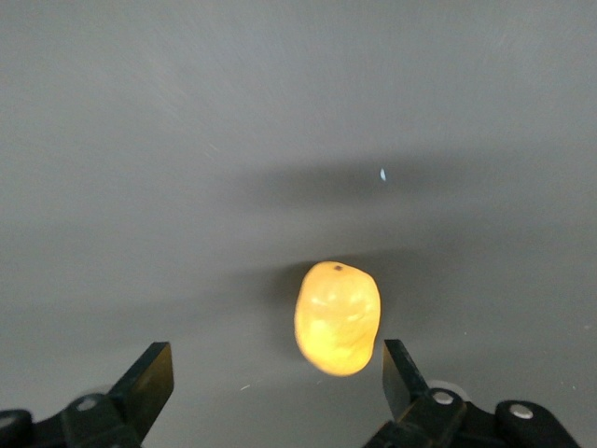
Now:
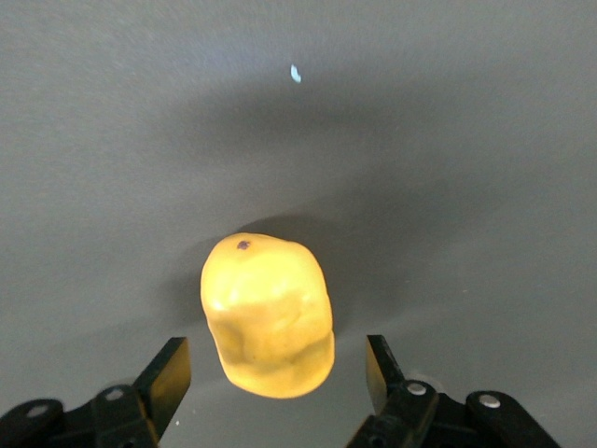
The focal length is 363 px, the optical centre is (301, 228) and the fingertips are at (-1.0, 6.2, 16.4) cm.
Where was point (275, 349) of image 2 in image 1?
[345, 333]
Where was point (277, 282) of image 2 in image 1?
[355, 294]
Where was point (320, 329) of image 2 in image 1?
[372, 327]
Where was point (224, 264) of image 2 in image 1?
[324, 277]
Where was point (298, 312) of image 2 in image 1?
[364, 313]
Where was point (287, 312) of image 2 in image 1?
[357, 311]
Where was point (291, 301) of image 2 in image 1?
[360, 306]
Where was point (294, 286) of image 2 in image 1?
[364, 297]
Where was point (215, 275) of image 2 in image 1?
[317, 283]
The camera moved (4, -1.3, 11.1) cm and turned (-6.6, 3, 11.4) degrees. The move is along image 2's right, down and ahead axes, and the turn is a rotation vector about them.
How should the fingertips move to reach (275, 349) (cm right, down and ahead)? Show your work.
Match in image 1: (345, 333)
Lens distortion: small
With the camera's turn undone = (345, 333) rotated by (6.6, -3, -11.4) degrees = (340, 280)
Shift in y = 280 - 349 = -69 px
Pixels from centre = 280 - 228 = 52 px
Depth = (focal length * move down - pixels from centre * move ahead) / shift = (363 * (-1.3) - 52 * 11.1) / (-69) = (-471.9 - 577.2) / (-69) = -1049.1 / (-69) = 15.2 cm
Right of the camera = (x - centre x) * depth / focal length = (275 - 301) * 15.2 / 363 = -1.1 cm
Down from the camera = (y - centre y) * depth / focal length = (349 - 228) * 15.2 / 363 = 5.1 cm
Offset = (right, down, depth) - fingertips = (-1.1, 5.1, 15.2) - (-1.0, 6.2, 16.4) = (-0.1, -1.1, -1.2) cm
Is that point where the fingertips would close? maybe
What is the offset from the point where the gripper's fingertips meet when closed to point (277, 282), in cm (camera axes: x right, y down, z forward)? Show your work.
Match in image 1: (355, 294)
Lens distortion: small
With the camera's turn undone = (355, 294) rotated by (6.6, -3, -11.4) degrees = (343, 242)
Shift in x = 343 - 277 = 66 px
Pixels from centre = 343 - 301 = 42 px
Depth = (focal length * move right - pixels from centre * move ahead) / shift = (363 * 4 - 42 * 11.1) / 66 = (1452 - 466.2) / 66 = 985.8 / 66 = 14.9 cm
Right of the camera = (x - centre x) * depth / focal length = (277 - 301) * 14.9 / 363 = -1.0 cm
Down from the camera = (y - centre y) * depth / focal length = (282 - 228) * 14.9 / 363 = 2.2 cm
Offset = (right, down, depth) - fingertips = (-1.0, 2.2, 14.9) - (-1.0, 6.2, 16.4) = (0.0, -4.0, -1.5) cm
Is that point where the fingertips would close? no
